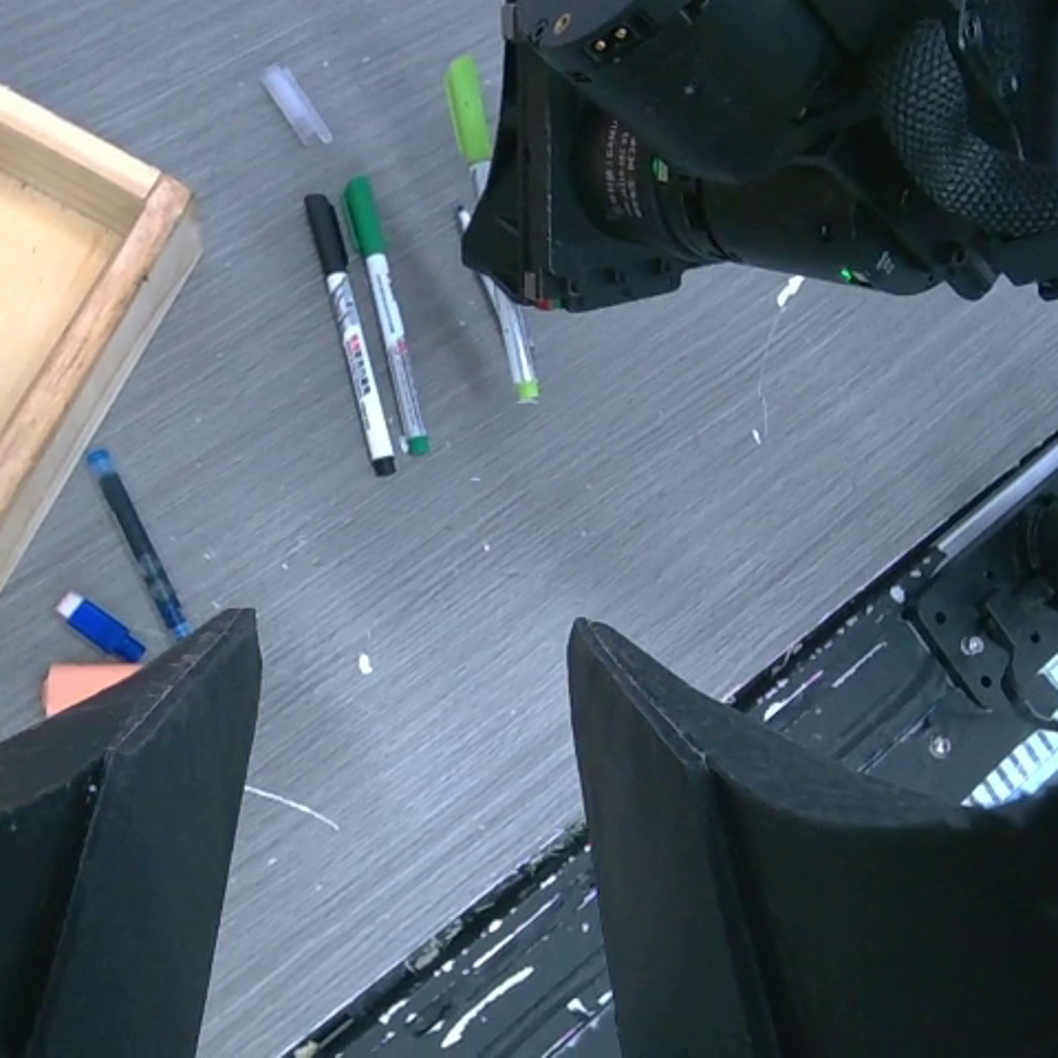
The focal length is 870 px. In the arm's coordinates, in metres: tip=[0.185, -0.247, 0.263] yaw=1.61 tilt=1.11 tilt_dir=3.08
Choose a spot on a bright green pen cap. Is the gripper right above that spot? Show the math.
Bright green pen cap: at (362, 210)
Going straight down, the gripper lands at: (308, 686)
Error right in the image ≈ 0.016 m
Error up in the image ≈ 0.227 m
Image right, in the arm's axes = (cos(yaw), sin(yaw)) = (cos(1.61), sin(1.61)) = (-0.039, 0.999)
Image up, in the arm's axes = (-sin(yaw), cos(yaw)) = (-0.999, -0.039)
Move = error right × image right + error up × image up = 0.016 × (-0.039, 0.999) + 0.227 × (-0.999, -0.039) = (-0.227, 0.007) m
New position = tip + move = (0.185, -0.247) + (-0.227, 0.007) = (-0.042, -0.240) m
Distance to move = √((-0.227)² + 0.007²) = 0.227 m
Lined up (within 0.02 m)? 0.227 ≥ 0.02, so no
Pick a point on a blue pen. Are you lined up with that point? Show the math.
Blue pen: at (150, 571)
Going straight down, the gripper lands at: (308, 686)
Error right in the image ≈ -0.070 m
Error up in the image ≈ 0.047 m
Image right, in the arm's axes = (cos(yaw), sin(yaw)) = (cos(1.61), sin(1.61)) = (-0.039, 0.999)
Image up, in the arm's axes = (-sin(yaw), cos(yaw)) = (-0.999, -0.039)
Move = error right × image right + error up × image up = -0.070 × (-0.039, 0.999) + 0.047 × (-0.999, -0.039) = (-0.044, -0.072) m
New position = tip + move = (0.185, -0.247) + (-0.044, -0.072) = (0.141, -0.319) m
Distance to move = √((-0.044)² + (-0.072)²) = 0.084 m
Lined up (within 0.02 m)? 0.084 ≥ 0.02, so no
